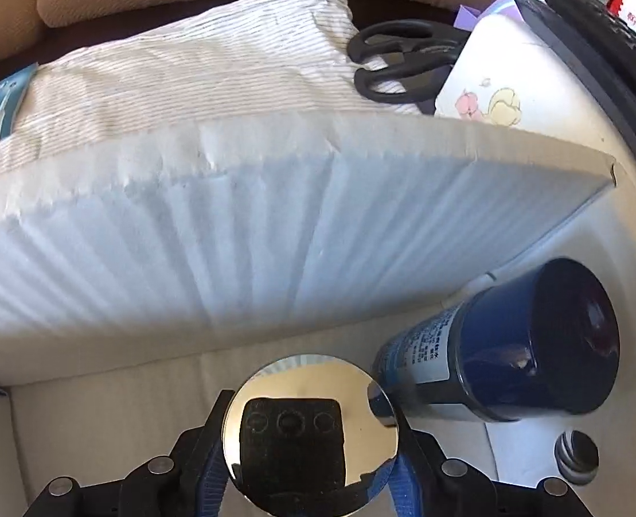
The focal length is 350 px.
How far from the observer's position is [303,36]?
0.745 feet

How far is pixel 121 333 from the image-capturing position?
3.38 inches

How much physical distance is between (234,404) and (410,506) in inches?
2.07

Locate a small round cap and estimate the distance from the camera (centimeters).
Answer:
[576, 454], 7.7 centimeters

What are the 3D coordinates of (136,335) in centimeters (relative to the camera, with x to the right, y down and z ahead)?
(-5.3, 2.1, 9.1)

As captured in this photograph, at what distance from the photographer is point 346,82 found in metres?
0.224

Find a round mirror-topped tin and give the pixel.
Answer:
(309,443)

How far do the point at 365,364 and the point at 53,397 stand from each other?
0.129 m

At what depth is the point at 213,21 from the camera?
0.236 metres

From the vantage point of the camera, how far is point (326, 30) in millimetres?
231

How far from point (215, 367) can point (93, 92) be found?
0.217m

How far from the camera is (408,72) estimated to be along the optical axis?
0.213 metres

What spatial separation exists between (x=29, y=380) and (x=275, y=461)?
10.8 cm

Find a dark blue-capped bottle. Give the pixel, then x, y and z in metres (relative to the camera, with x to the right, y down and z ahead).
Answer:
(504, 348), at (0.035, 0.016, 0.058)

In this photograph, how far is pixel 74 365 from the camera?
0.098 m

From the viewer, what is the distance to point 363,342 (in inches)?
5.35

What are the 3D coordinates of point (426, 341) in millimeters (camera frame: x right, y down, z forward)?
(29, 22, 90)

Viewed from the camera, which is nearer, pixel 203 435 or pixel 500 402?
pixel 500 402

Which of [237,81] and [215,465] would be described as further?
[237,81]

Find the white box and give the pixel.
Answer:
(200, 244)

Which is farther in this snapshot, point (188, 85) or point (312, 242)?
point (188, 85)
